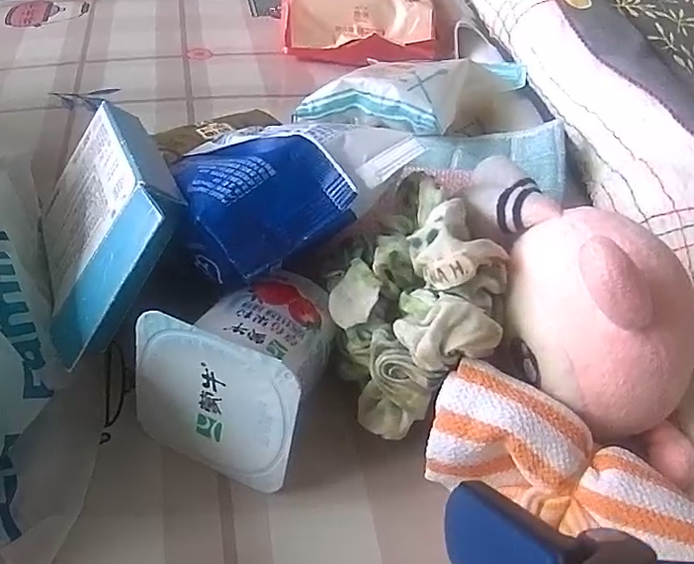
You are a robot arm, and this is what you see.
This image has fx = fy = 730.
**Question:** Say how far the spot at (x=511, y=59) is from the spot at (x=137, y=306). [inches] Number only.
**Answer:** 14

**Question:** Check whether the distance from the camera to the spot at (x=511, y=59) is below 10 inches.
**Answer:** No.

**Question:** Give me the range from the camera to the spot at (x=596, y=190). [inches] Number only.
**Answer:** 15

**Question:** Depth of the spot at (x=509, y=224) from the viewer? [inches] Number only.
**Answer:** 11

**Question:** I'm trying to tell which is farther from the camera, the spot at (x=137, y=306) or the spot at (x=657, y=140).
**Answer:** spot at (x=657, y=140)

**Question:** Find the real distance, not the image one, between the spot at (x=596, y=190) and the spot at (x=646, y=397). [inches] Number only.
**Answer:** 7

